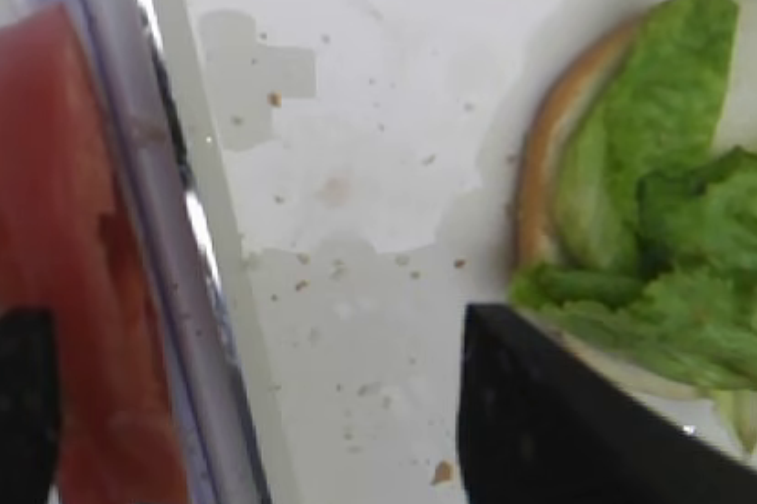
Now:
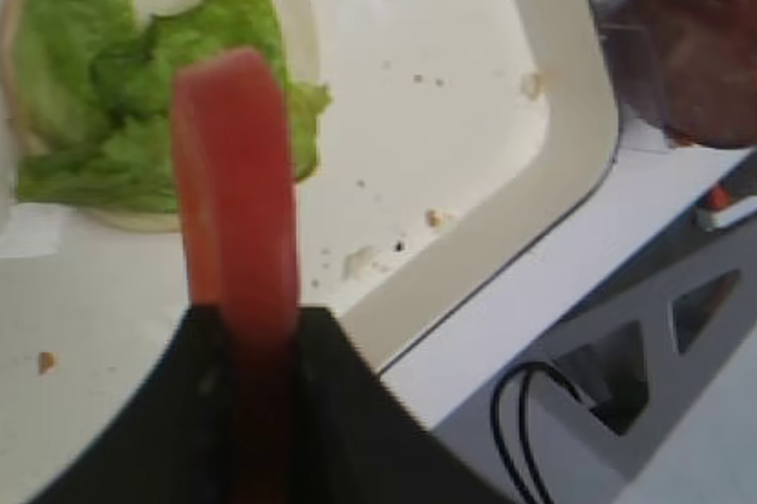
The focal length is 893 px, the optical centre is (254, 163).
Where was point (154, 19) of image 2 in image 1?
[736, 152]
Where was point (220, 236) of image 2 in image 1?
moved
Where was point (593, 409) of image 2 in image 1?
out of view
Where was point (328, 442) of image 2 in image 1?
on the gripper
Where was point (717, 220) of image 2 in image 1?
out of view
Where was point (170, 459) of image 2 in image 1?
on the gripper
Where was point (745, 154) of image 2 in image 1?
out of view
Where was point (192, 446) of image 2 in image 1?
on the gripper
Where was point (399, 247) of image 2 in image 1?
out of view
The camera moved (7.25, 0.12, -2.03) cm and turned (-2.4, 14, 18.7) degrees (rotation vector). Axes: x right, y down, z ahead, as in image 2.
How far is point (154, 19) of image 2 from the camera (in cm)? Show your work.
Same point in image 1: (736, 152)
Lens distortion: small
Corrected for the turn = (736, 152) rotated by (2.4, -14, -18.7) degrees = (456, 10)
Disparity in x = 456 − 154 = 302 px
Pixels from centre = 456 − 254 = 202 px
Depth = (focal length × move right − pixels from centre × move ahead) ÷ disparity = (893 × 7.25 − 202 × (-2.03)) ÷ 302 = (6474.25 − (-410.06)) ÷ 302 = 6884.31 ÷ 302 = 22.8 cm
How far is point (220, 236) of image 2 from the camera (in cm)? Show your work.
Same point in image 1: it moved, so can't triangulate
Estimated depth ≈ 11.1 cm
